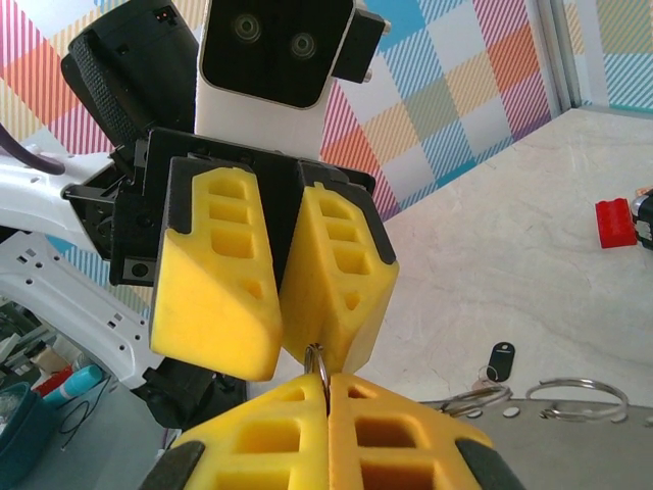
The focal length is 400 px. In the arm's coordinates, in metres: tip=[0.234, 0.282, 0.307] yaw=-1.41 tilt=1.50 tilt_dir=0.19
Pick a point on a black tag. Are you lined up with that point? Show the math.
Black tag: at (499, 359)
Going straight down, the gripper lands at: (328, 397)
Error right in the image ≈ 0.058 m
Error up in the image ≈ 0.231 m
Image right, in the arm's axes = (cos(yaw), sin(yaw)) = (cos(-1.41), sin(-1.41)) = (0.160, -0.987)
Image up, in the arm's axes = (-sin(yaw), cos(yaw)) = (0.987, 0.160)
Move = error right × image right + error up × image up = 0.058 × (0.160, -0.987) + 0.231 × (0.987, 0.160) = (0.237, -0.020) m
Goal = tip + move = (0.234, 0.282) + (0.237, -0.020) = (0.471, 0.262) m
Length of the move = √(0.237² + (-0.020)²) = 0.238 m
Lined up (within 0.02 m)? 0.238 ≥ 0.02, so no
